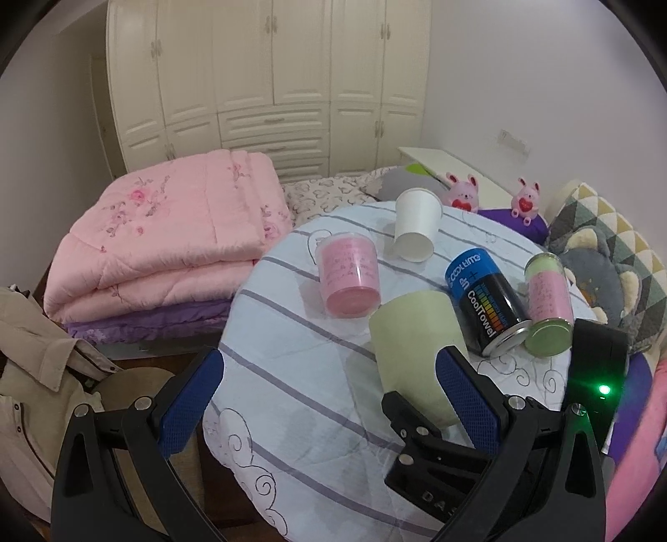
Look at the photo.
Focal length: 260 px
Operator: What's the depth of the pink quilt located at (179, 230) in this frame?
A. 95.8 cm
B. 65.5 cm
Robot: B
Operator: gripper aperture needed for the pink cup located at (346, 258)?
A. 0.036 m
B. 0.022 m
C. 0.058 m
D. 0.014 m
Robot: C
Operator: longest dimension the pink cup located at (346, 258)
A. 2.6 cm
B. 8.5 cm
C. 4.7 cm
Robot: B
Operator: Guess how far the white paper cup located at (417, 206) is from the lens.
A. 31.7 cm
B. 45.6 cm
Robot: A
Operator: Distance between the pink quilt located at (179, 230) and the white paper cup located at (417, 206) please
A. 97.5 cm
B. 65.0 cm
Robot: B
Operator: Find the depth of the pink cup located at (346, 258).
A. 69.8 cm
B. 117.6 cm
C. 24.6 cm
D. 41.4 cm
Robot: C
